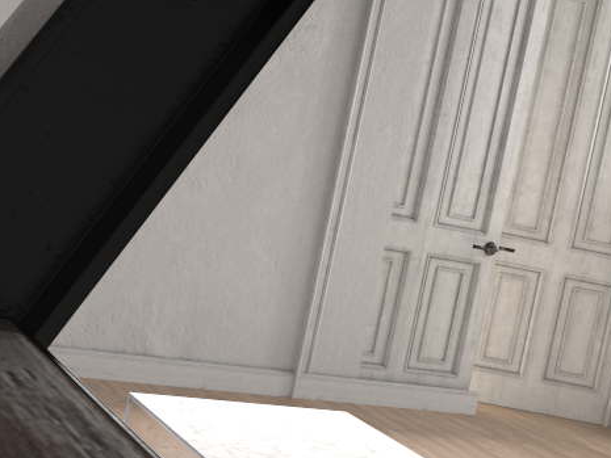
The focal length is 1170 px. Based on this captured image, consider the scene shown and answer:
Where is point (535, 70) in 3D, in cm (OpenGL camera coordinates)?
(135, 93, -681)

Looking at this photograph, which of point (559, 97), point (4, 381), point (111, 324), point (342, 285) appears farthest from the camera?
point (559, 97)

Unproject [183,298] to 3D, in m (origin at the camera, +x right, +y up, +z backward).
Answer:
(-0.63, -0.36, -6.01)

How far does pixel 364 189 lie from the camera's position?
6.39m

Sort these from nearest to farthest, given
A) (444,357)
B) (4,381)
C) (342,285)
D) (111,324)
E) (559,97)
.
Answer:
(4,381) → (111,324) → (342,285) → (444,357) → (559,97)

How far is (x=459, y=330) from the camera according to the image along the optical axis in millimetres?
6856

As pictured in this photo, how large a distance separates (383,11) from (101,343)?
90.7 inches

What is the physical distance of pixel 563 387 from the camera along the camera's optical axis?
291 inches

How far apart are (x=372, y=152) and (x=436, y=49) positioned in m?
0.71

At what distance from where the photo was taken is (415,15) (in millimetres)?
6380

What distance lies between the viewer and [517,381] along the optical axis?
24.2ft

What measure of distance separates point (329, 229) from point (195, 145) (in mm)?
5839

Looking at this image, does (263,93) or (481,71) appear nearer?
(263,93)

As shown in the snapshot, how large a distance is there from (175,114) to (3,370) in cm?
15

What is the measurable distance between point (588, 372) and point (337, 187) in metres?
2.28

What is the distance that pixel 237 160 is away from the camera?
604 cm

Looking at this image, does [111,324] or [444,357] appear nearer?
[111,324]

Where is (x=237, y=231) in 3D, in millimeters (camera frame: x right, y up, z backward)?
(-357, -13, -6092)

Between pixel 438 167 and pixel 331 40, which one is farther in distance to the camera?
pixel 438 167

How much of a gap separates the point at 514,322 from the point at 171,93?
703 centimetres

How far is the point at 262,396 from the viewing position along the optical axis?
6.20m

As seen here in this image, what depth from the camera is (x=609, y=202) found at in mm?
7338

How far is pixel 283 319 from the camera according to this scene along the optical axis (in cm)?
628
